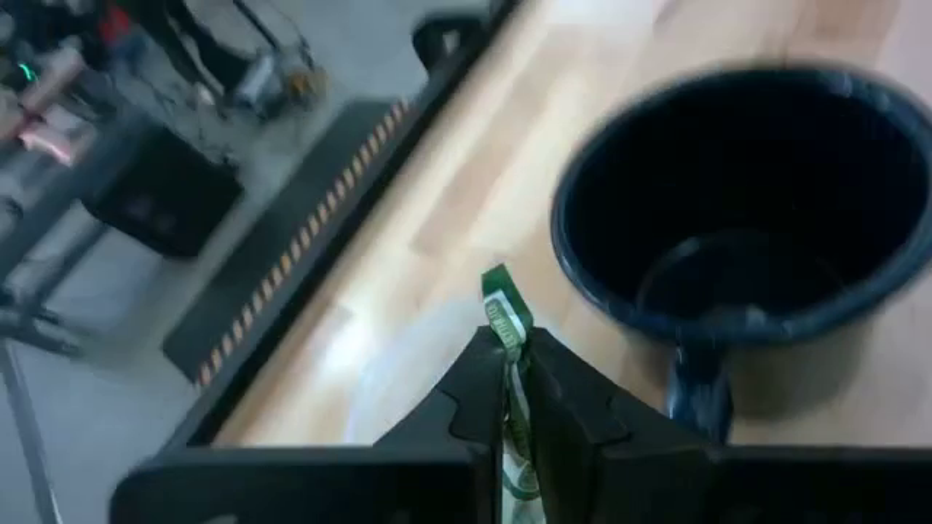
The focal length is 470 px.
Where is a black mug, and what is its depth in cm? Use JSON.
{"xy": [743, 217], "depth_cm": 20.2}
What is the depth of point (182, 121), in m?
3.163
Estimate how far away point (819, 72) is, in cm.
14.6
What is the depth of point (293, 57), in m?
3.118
